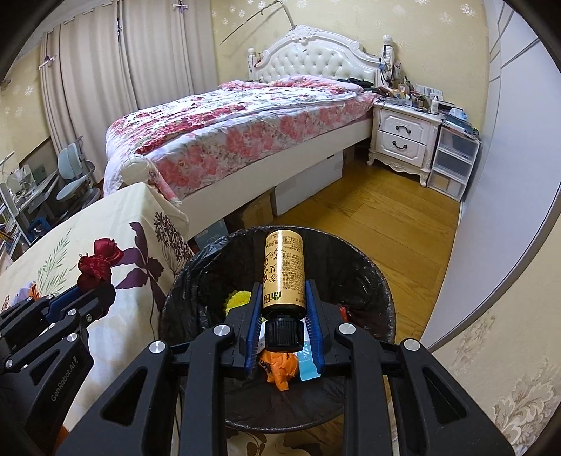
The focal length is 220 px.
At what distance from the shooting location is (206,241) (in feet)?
2.954

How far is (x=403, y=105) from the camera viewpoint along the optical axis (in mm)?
1231

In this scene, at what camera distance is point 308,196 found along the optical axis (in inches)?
52.38

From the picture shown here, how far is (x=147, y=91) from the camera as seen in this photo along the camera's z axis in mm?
1879

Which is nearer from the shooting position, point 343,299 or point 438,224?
point 343,299

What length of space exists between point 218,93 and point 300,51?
99.9 centimetres

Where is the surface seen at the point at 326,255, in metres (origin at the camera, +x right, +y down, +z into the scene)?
(0.060, 0.028, 0.299)

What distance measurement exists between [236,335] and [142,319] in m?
0.150

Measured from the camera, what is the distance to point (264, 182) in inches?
37.64

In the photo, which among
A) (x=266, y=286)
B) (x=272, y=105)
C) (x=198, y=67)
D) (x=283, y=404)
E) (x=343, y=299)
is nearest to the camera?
(x=266, y=286)

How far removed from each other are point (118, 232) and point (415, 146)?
1.707 m

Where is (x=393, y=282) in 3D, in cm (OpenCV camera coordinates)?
(49.0, 20.7, 85.5)

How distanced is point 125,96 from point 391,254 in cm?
315.2

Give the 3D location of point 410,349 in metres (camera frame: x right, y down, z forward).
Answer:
(0.044, 0.040, 0.058)

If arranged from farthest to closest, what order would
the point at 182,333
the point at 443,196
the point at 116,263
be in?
1. the point at 443,196
2. the point at 182,333
3. the point at 116,263

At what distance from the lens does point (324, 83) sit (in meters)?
1.311

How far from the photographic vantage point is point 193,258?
277mm

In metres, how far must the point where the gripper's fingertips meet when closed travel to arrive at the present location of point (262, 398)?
0.149

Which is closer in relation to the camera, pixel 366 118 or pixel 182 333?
pixel 182 333

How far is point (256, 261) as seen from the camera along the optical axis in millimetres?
324

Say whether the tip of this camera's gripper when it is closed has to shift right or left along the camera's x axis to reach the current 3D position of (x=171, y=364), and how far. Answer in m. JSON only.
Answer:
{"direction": "left", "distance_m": 0.041}

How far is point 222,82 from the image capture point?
2.576 m

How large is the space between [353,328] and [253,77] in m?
3.148

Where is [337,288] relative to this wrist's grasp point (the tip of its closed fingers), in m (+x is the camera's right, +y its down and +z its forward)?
(0.078, 0.040, 0.174)

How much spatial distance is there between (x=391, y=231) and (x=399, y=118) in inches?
34.31

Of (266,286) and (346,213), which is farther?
(346,213)

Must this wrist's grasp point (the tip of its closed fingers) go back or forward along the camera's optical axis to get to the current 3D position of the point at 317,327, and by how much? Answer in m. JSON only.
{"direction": "back", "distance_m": 0.049}
